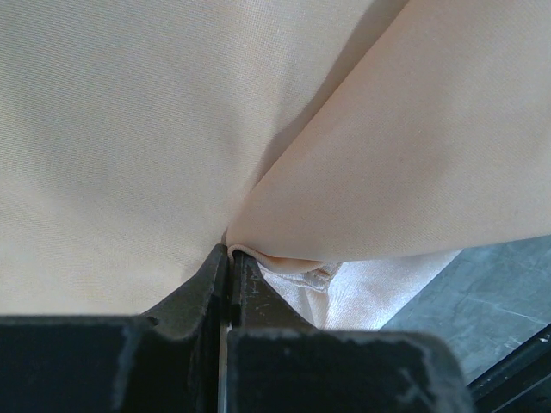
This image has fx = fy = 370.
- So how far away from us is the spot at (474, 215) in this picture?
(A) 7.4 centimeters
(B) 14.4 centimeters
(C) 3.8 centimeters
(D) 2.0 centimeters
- (B)
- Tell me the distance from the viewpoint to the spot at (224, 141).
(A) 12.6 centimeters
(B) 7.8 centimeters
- (A)
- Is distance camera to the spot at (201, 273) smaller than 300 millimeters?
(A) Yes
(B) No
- (A)
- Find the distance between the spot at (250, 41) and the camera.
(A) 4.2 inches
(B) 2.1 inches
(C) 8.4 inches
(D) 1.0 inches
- (A)
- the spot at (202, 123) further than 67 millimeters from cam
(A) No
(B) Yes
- (B)
